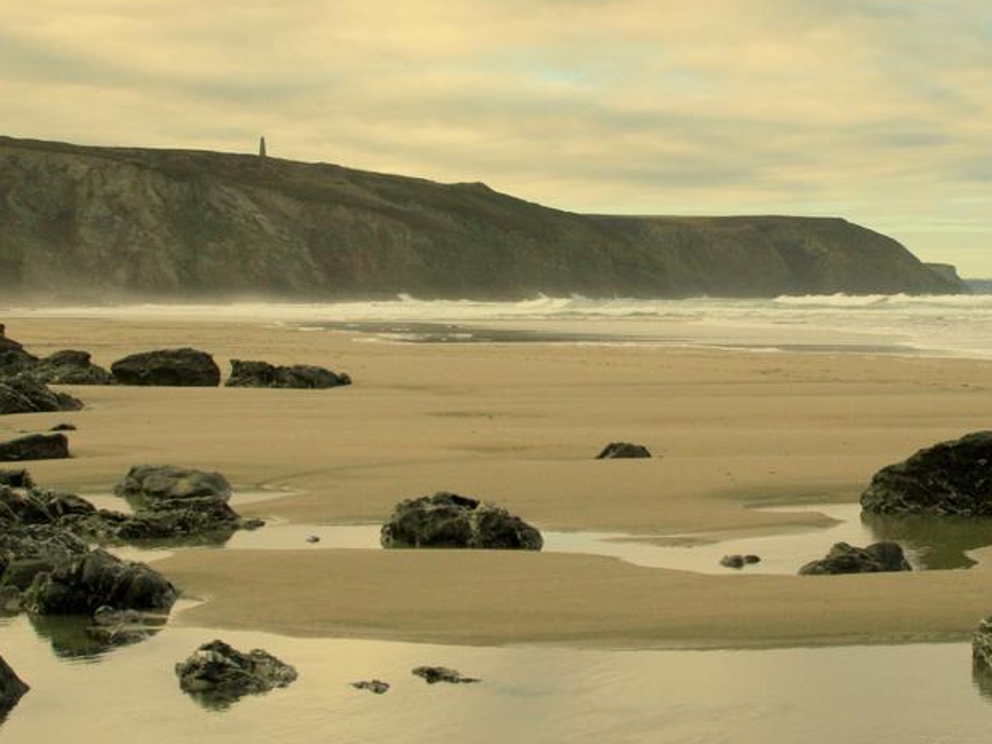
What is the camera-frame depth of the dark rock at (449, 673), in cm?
605.5
